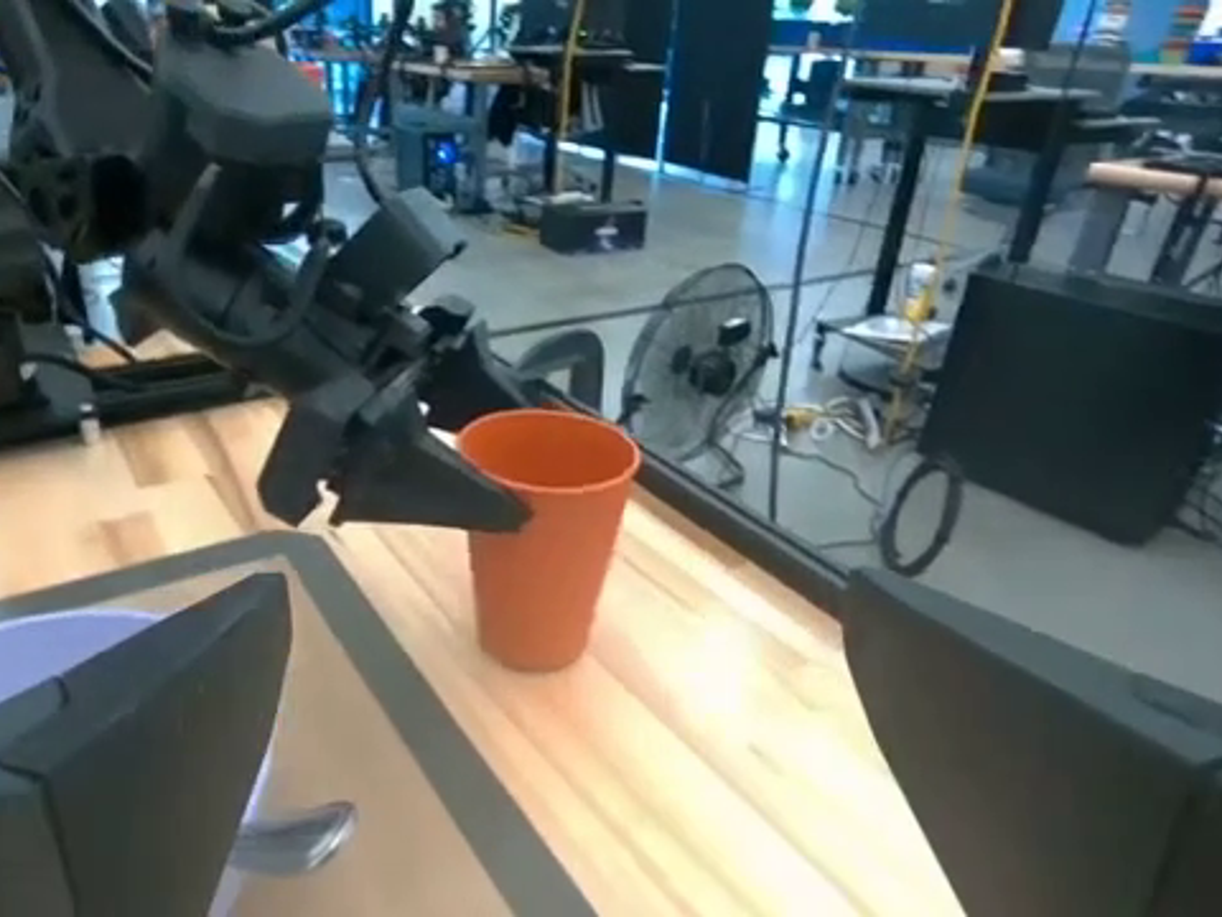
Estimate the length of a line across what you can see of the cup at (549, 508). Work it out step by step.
Actual span: about 12.5 cm
Edge pixels: (549, 411), (549, 671)
Apparent span = 671 - 411 = 260 px
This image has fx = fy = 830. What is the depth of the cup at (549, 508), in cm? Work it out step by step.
Depth = focal length * actual span / apparent span = 830 * 12.5 / 260 = 39.9 cm
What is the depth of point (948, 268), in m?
3.33
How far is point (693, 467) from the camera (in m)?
2.31
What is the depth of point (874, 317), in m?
3.11
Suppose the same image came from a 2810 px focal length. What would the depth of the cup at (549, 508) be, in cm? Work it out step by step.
Depth = focal length * actual span / apparent span = 2810 * 12.5 / 260 = 135.1 cm
